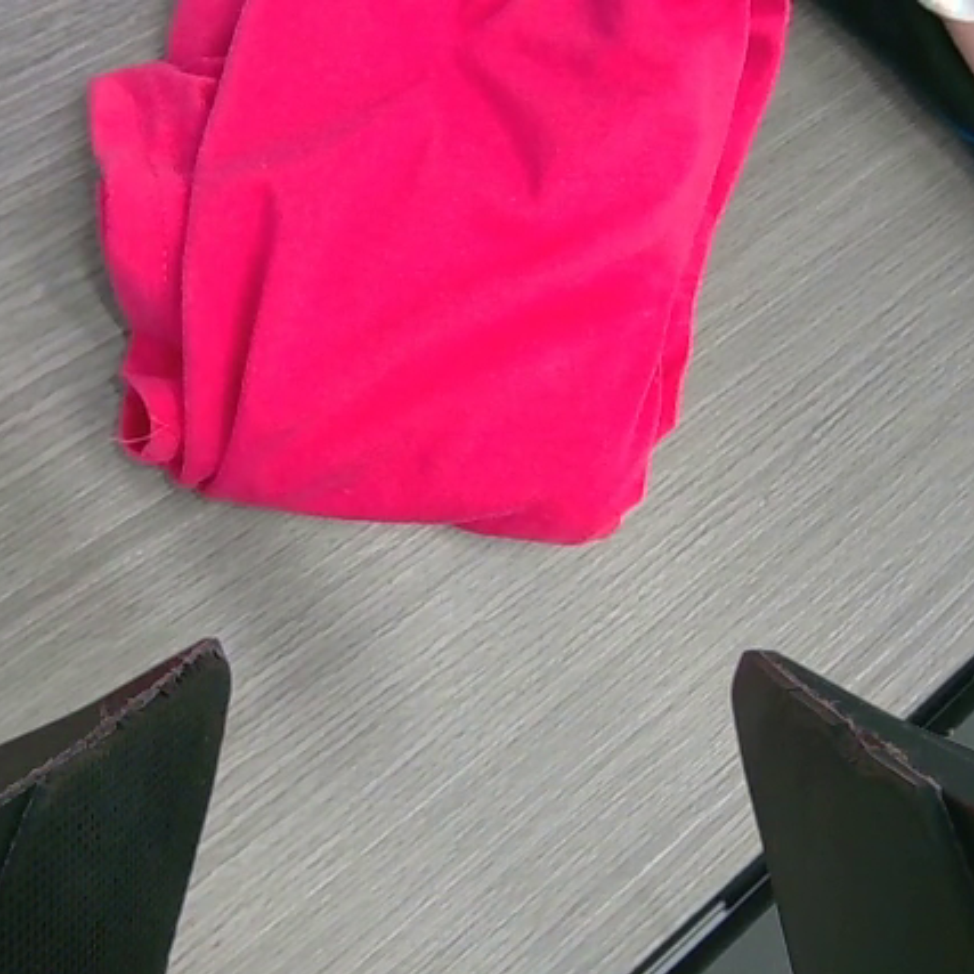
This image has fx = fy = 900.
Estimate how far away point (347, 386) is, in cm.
24.0
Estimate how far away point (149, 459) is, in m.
0.239
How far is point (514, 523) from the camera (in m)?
0.279
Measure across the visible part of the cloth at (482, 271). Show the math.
Physical span: about 17.7 cm
Edge pixels: (110, 271), (701, 271)
Span in pixels = 701 - 110 = 591 px
